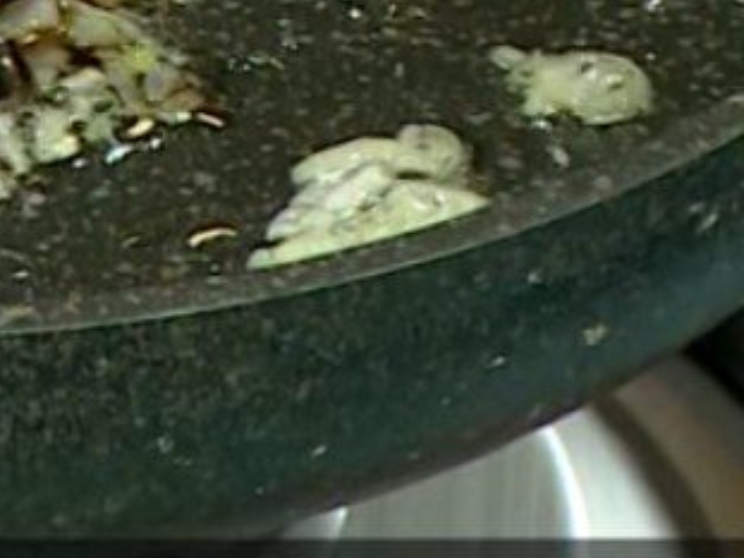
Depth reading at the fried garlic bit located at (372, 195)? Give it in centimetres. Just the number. 66.8
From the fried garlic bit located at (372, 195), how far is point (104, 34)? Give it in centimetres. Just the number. 4.4
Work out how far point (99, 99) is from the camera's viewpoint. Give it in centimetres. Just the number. 68.5
